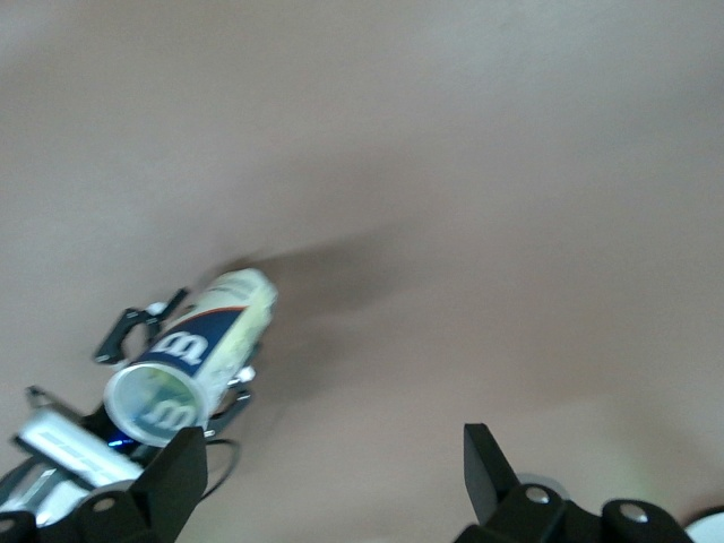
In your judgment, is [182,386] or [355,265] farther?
[355,265]

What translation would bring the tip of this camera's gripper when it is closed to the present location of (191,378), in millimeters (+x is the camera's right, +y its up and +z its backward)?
(-119, -19, -163)

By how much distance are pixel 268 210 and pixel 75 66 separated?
0.242 metres

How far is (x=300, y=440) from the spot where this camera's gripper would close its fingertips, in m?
0.468

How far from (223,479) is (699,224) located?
0.659 meters

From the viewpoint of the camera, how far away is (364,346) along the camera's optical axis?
21.01 inches

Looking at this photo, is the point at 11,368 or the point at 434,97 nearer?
the point at 434,97

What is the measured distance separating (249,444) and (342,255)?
0.310m

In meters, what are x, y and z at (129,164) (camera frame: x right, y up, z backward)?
(-0.257, 0.119, -0.476)

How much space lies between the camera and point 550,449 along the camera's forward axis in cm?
56.4

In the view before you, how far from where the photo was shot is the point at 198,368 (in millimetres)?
338

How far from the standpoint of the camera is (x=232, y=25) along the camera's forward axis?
1.375 ft

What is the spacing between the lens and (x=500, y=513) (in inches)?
3.93

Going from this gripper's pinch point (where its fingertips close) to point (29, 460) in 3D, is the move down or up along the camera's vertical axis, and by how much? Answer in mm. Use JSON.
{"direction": "down", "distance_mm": 89}

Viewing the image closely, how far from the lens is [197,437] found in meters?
0.141

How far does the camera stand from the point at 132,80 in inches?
17.54

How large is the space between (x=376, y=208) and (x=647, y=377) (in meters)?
0.379

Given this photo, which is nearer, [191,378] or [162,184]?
[191,378]

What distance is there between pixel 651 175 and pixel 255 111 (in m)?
0.405

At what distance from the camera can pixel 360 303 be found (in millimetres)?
514

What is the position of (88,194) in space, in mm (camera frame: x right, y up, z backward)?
(-313, 90, -492)

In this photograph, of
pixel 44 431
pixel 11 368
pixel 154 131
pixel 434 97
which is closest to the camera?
pixel 44 431

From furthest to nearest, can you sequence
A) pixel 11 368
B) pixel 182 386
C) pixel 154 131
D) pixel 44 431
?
pixel 11 368 → pixel 154 131 → pixel 182 386 → pixel 44 431

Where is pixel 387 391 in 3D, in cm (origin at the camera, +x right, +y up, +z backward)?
(2.9, -15.0, -55.4)

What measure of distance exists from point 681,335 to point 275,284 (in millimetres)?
468

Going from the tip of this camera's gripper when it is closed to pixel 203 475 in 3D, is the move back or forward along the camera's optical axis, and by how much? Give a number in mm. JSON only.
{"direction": "back", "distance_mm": 20}

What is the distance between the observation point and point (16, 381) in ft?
1.969
